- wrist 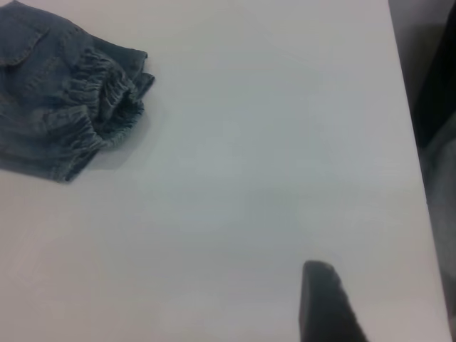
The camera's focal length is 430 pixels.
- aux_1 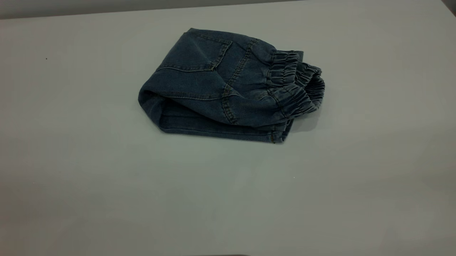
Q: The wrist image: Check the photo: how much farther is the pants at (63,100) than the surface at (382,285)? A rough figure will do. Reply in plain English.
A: Something like 4 inches.
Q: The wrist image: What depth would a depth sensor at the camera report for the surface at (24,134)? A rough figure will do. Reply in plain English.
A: Maybe 19 inches.
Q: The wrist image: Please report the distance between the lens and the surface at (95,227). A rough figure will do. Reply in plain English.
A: Its depth is about 17 inches.
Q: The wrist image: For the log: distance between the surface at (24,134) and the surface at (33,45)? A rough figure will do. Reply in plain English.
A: Looks like 5 inches.
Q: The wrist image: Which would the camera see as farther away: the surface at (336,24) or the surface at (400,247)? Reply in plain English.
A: It would be the surface at (336,24).
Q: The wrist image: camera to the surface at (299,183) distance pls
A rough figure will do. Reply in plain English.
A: Somewhere near 18 inches.
